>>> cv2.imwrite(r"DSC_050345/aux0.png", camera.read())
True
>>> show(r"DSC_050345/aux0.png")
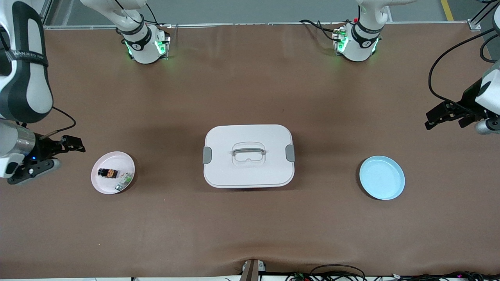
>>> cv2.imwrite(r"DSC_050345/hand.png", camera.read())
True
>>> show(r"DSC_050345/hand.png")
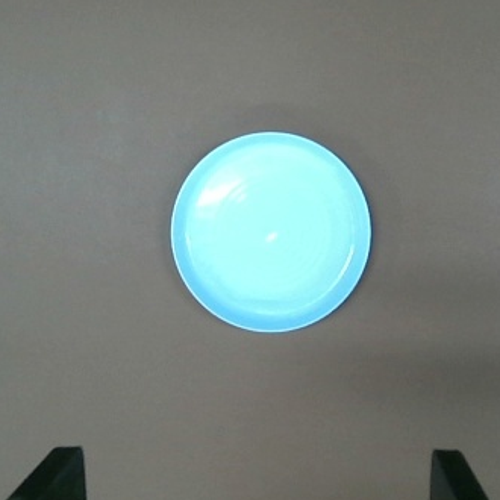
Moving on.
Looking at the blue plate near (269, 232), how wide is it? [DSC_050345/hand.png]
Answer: 0.187 metres.
